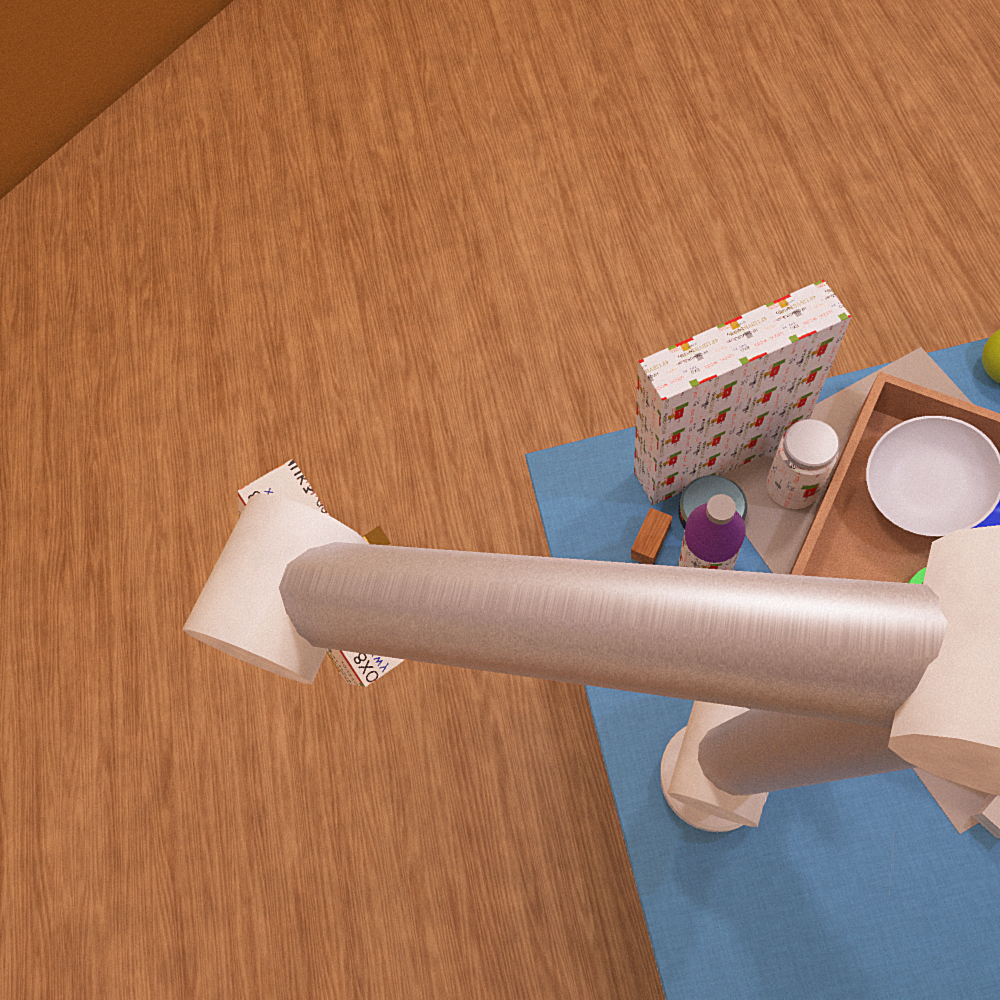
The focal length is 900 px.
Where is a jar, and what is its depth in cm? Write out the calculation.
Location: (802, 463)
Edge pixels: (777, 451), (827, 476)
Size in pixels = √((827 - 777)² + (476 - 451)²) = 56 px
Physical size ≈ 6.5 cm
Depth = focal length · physical size / size in pixels = 900 · 6.5 / 56 = 104.5 cm
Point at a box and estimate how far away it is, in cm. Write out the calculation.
Location: (733, 389)
Edge pixels: (635, 437), (839, 345)
Size in pixels = √((839 - 635)² + (437 - 345)²) = 224 px
Physical size ≈ 25.2 cm
Depth = focal length · physical size / size in pixels = 900 · 25.2 / 224 = 101.2 cm
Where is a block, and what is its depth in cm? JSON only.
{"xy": [651, 537], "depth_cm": 114.3}
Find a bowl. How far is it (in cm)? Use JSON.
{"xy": [934, 475], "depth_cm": 111.6}
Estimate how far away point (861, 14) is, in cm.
242.3
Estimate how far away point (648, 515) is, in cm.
115.6
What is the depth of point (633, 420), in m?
2.018
